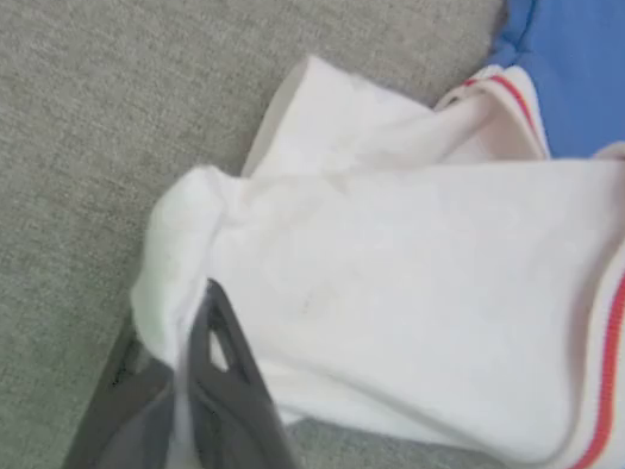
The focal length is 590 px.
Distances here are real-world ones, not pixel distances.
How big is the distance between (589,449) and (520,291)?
0.137 ft

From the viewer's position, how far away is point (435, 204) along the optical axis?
13.1 centimetres

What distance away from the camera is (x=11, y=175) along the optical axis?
106 millimetres

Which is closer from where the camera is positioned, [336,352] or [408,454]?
[336,352]

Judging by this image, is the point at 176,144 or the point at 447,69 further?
the point at 447,69

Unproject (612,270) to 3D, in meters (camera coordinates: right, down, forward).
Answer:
(0.064, 0.008, 0.146)

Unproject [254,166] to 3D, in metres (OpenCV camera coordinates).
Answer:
(-0.013, -0.015, 0.126)

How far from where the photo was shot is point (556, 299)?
0.463 feet

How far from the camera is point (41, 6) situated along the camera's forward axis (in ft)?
0.375

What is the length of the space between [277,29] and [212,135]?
1.26 inches

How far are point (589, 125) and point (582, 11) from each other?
36mm

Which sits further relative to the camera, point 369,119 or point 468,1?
point 468,1

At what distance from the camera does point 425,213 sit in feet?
0.425

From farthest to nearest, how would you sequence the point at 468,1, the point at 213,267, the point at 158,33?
the point at 468,1 → the point at 158,33 → the point at 213,267

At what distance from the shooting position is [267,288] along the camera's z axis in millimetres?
110

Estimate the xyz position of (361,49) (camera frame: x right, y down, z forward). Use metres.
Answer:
(0.011, -0.045, 0.150)

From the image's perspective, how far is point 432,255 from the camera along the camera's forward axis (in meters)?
0.129

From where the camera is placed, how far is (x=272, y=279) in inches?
4.38

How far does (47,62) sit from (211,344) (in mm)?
71

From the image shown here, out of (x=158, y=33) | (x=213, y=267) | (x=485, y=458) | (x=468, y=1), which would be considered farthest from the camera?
(x=468, y=1)

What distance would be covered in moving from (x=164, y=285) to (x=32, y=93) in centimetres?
5.5

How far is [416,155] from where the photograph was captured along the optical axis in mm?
142
